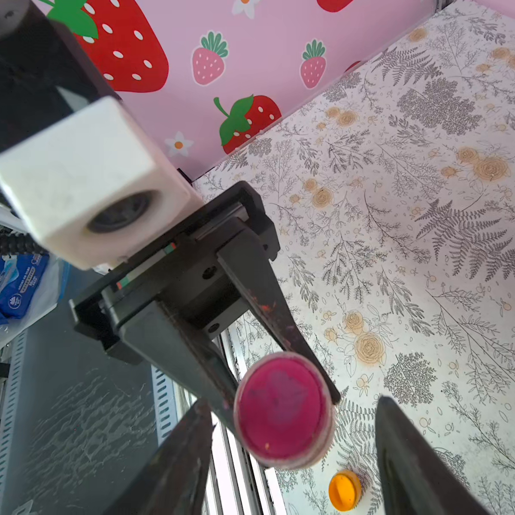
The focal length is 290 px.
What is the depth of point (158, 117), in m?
0.632
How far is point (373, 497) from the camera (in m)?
0.331
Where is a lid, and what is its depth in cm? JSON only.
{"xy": [345, 491], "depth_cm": 31.9}
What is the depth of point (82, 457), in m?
0.487
